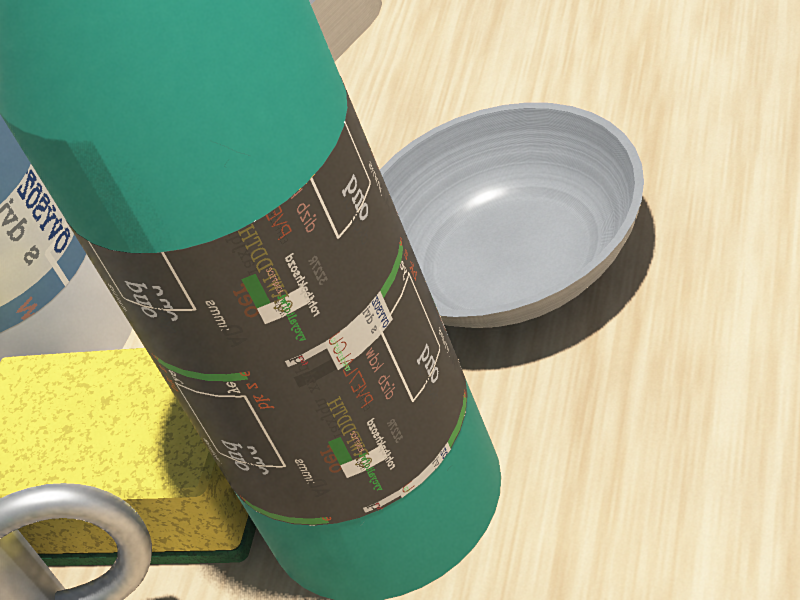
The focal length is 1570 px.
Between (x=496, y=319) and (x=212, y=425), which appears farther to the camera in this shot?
(x=496, y=319)

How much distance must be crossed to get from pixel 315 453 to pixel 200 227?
84 millimetres

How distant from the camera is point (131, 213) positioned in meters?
0.35

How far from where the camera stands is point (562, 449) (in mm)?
480

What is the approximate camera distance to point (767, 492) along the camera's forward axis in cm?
44.8

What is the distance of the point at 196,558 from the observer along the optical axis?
0.49 m

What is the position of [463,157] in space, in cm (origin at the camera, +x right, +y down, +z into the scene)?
(2.3, -5.1, 56.1)

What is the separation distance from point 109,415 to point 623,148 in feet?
0.62

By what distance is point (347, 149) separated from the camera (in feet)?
1.23

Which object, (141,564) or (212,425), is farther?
(141,564)

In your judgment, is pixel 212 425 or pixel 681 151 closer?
pixel 212 425

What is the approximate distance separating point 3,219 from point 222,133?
19.5 centimetres

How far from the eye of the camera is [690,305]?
505mm

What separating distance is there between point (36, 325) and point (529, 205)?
0.579 feet

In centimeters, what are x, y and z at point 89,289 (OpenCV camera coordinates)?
(-10.9, -0.4, 55.3)

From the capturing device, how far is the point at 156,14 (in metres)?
0.33

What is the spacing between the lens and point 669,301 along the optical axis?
1.669 ft
